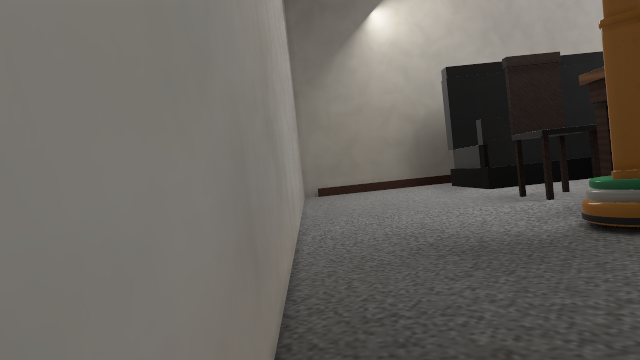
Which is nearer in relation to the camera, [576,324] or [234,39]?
[234,39]

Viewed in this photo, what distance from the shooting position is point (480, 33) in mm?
6023

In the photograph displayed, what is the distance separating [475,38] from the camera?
19.758 feet

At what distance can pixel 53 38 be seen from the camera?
0.592 feet

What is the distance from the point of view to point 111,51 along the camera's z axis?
23.6cm

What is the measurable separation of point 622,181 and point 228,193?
1664 mm

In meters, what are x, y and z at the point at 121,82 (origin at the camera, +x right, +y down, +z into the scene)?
(-0.119, -0.058, 0.245)

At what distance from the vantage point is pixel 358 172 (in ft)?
19.719

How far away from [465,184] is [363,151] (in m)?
1.692

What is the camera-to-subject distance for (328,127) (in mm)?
5988

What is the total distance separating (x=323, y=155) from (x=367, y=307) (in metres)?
5.007

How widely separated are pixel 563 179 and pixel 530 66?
0.907m

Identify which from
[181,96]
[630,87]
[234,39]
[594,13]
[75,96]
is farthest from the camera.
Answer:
[594,13]

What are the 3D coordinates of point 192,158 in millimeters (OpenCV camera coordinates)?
(-118, -20, 378)

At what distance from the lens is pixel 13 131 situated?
5.89 inches

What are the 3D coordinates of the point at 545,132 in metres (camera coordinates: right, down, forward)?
(1.526, -0.321, 2.770)

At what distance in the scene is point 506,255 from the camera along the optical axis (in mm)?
1408

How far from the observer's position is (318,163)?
599.3 cm

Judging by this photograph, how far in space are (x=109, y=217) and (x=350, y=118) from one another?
5.880m

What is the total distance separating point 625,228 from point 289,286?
1.370m

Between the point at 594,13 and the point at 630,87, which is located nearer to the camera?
the point at 630,87

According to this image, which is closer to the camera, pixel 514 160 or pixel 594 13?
pixel 514 160

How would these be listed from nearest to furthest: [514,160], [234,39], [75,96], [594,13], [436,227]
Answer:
[75,96]
[234,39]
[436,227]
[514,160]
[594,13]
